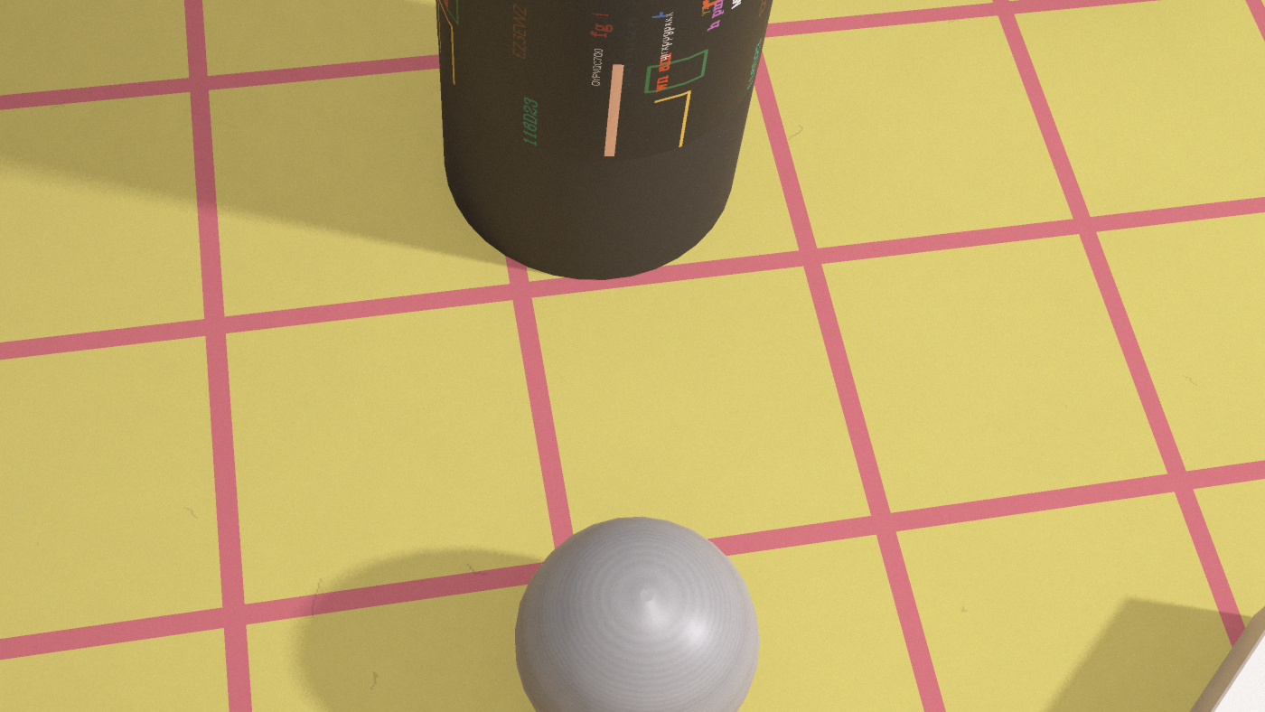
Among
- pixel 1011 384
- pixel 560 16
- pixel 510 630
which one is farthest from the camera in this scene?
pixel 1011 384

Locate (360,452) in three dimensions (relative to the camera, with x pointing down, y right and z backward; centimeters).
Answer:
(1.8, -5.0, -29.9)

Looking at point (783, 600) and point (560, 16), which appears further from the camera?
point (783, 600)

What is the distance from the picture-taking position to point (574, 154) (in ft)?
0.936

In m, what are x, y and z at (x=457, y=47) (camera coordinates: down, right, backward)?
(-0.053, -0.030, -0.281)

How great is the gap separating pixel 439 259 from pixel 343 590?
0.233 ft

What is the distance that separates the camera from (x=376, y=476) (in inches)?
11.70

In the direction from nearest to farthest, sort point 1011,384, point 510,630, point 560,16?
point 560,16 → point 510,630 → point 1011,384

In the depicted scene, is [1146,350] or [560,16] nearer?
[560,16]

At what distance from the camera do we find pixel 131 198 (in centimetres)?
32.3

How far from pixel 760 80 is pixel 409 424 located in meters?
0.110

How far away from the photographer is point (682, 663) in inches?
9.69

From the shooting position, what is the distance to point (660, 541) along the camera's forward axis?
255mm

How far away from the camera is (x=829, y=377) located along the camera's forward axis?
314 millimetres

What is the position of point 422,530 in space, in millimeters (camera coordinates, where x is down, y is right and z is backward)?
(32, -38, -293)

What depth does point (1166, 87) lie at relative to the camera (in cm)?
35.6

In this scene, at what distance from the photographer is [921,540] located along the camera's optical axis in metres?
0.299

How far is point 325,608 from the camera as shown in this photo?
28.4 centimetres

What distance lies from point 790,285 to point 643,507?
0.057 m

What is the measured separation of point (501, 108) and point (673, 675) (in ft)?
0.337

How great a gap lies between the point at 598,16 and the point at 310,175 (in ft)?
0.320

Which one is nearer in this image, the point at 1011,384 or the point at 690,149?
the point at 690,149
